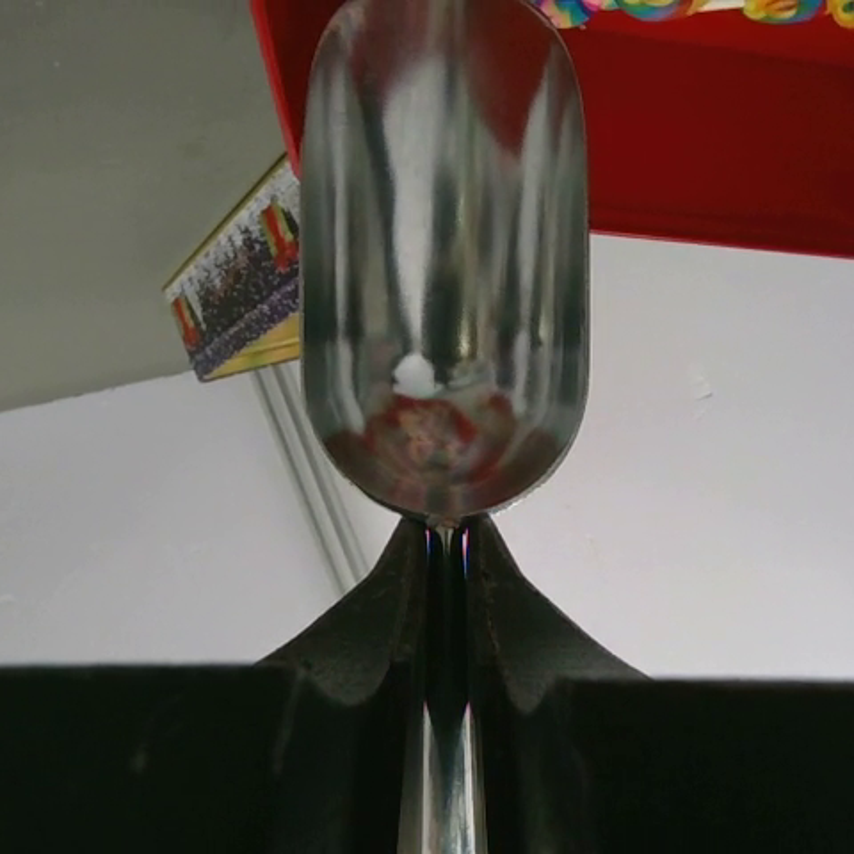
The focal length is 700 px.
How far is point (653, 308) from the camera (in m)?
0.48
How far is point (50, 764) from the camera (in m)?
0.03
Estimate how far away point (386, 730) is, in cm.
4.4
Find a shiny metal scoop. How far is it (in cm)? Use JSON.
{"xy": [443, 187], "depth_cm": 11.2}
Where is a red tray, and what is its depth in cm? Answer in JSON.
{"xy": [822, 137], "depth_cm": 19.8}
